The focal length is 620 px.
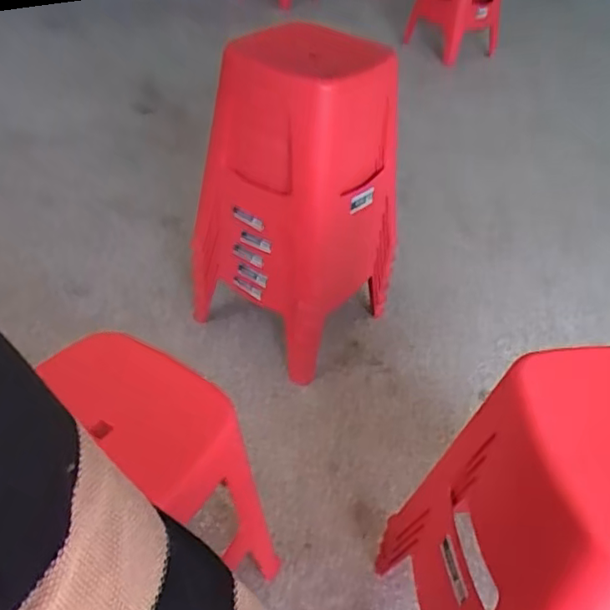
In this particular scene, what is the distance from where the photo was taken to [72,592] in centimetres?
21.7

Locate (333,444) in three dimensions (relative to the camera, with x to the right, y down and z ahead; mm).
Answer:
(60, 291, 1290)

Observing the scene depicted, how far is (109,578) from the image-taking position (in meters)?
0.23

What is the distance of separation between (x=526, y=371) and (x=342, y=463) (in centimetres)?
62.6

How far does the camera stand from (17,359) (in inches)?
9.65

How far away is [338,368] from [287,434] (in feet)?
0.77

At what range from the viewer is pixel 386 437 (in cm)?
135.1

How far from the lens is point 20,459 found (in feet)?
0.83

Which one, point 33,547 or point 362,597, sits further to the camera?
point 362,597

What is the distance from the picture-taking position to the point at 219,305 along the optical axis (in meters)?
1.61

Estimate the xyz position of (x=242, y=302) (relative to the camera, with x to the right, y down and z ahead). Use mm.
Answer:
(-159, -7, 1571)

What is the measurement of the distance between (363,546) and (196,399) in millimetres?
531

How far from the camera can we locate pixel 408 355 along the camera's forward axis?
1.57m

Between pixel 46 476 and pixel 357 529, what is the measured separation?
1.03 metres

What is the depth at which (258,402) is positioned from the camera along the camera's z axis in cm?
139.6

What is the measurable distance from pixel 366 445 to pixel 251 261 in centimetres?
49.0

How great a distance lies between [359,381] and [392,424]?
0.428ft

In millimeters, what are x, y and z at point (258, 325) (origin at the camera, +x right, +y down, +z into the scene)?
(-115, 51, 1533)

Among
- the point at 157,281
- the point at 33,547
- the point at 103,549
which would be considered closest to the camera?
the point at 103,549

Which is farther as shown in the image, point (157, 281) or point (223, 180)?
point (157, 281)

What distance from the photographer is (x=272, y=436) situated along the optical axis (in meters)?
1.35

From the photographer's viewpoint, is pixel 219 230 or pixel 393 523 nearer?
pixel 393 523

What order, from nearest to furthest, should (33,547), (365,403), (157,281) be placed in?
(33,547), (365,403), (157,281)
